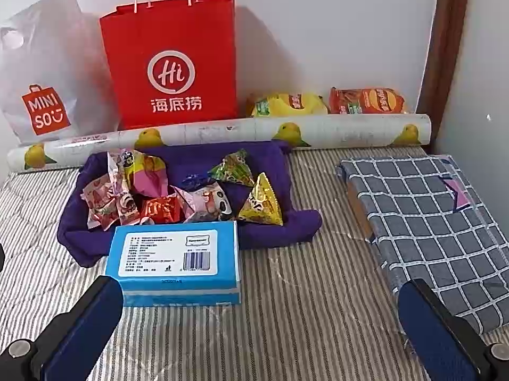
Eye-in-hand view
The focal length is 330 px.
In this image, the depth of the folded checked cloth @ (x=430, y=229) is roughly 43.1 centimetres.
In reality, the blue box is 9.9 centimetres wide.
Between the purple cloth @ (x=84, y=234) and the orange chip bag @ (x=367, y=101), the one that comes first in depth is the purple cloth.
